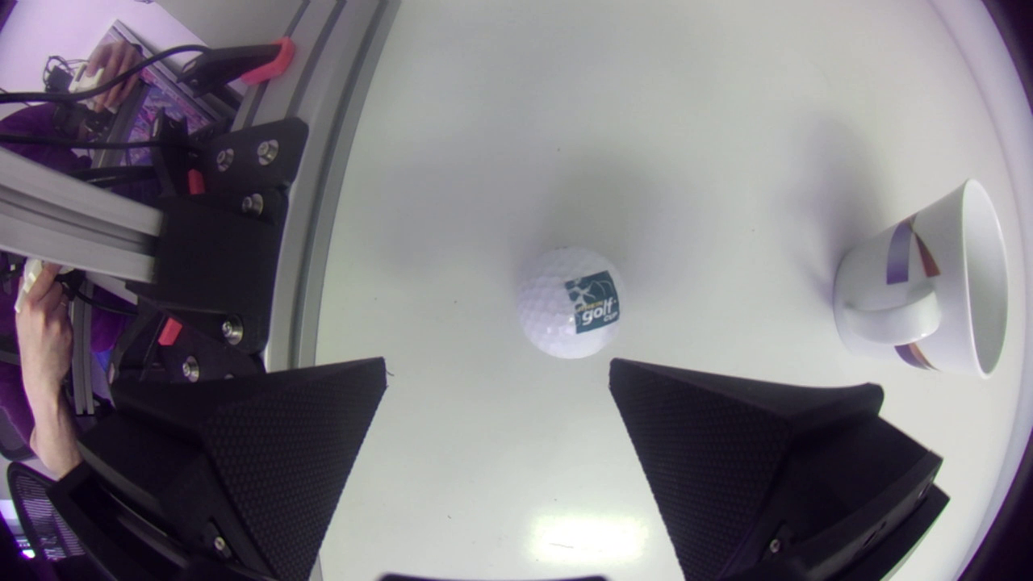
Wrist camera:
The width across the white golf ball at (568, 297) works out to 3.6 cm.
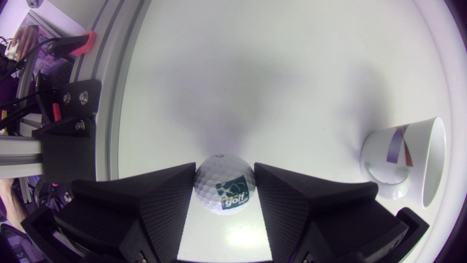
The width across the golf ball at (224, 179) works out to 4.6 cm.
